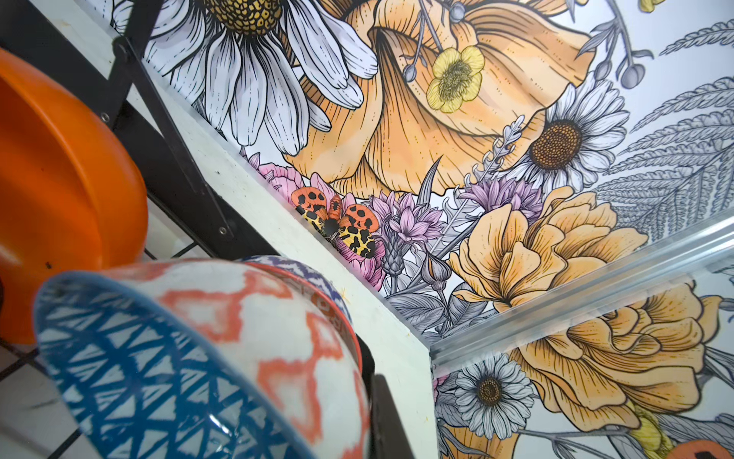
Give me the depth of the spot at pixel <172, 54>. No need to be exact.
approx. 31 centimeters
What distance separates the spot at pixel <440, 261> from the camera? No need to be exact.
approx. 41 centimeters
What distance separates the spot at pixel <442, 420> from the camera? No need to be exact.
approx. 43 centimeters
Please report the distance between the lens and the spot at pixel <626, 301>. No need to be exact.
approx. 35 centimeters
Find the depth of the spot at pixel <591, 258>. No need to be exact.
approx. 37 centimeters
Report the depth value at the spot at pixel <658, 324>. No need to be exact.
approx. 32 centimeters
